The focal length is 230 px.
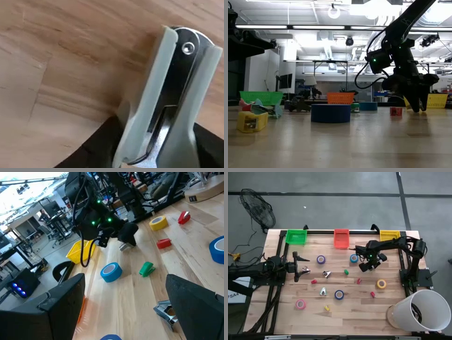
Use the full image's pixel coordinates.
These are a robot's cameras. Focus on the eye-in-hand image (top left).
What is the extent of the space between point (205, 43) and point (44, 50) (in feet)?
0.201

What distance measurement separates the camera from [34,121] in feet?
0.365

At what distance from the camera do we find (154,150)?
0.295 feet

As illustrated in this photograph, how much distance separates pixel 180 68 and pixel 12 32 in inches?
2.48

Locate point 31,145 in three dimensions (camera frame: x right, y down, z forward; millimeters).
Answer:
(-41, 32, 120)

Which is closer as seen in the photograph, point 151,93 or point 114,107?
point 151,93

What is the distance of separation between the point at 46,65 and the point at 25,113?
2.8cm

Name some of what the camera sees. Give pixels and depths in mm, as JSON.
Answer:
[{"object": "grey staple remover", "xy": [164, 109], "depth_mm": 87}]

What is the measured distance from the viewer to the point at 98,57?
9.3 cm

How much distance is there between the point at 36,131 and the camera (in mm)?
115

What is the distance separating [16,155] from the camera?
0.124m

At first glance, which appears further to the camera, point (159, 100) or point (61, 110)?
point (61, 110)

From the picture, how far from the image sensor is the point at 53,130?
115 mm

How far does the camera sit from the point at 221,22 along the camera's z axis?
86mm

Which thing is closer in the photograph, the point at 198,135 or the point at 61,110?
the point at 198,135

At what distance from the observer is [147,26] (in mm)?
86

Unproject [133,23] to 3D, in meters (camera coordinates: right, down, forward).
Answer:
(0.008, -0.023, 0.086)

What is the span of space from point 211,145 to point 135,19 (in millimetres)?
51
